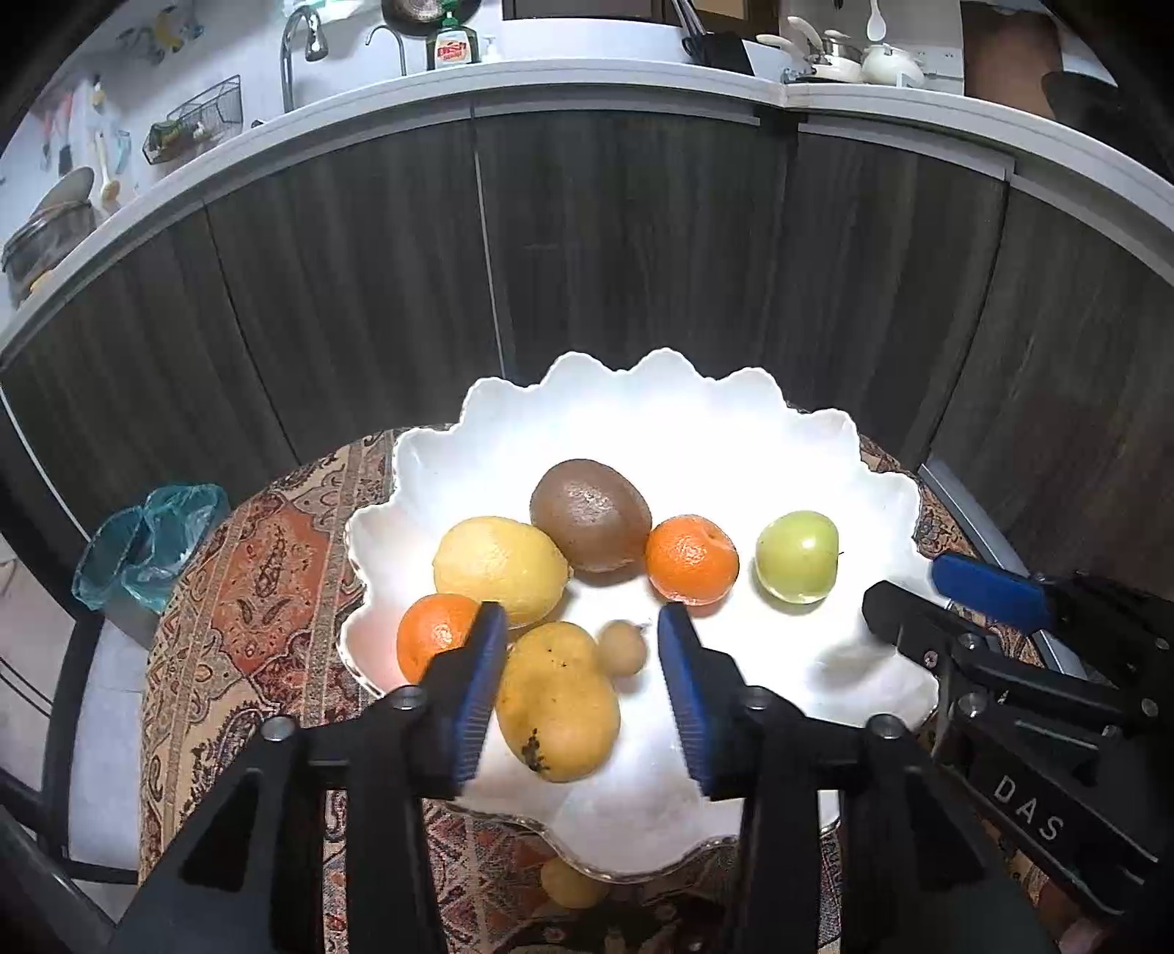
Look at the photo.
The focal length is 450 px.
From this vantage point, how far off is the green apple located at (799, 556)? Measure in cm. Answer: ~20.0 cm
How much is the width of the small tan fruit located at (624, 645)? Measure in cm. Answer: ~1.8 cm
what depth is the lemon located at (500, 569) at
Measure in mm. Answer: ~191 mm
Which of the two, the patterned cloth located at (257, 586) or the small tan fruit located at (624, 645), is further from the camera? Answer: the patterned cloth
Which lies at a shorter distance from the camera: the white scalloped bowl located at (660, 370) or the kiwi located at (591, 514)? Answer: the kiwi
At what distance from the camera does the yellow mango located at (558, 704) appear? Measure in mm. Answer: ~155 mm
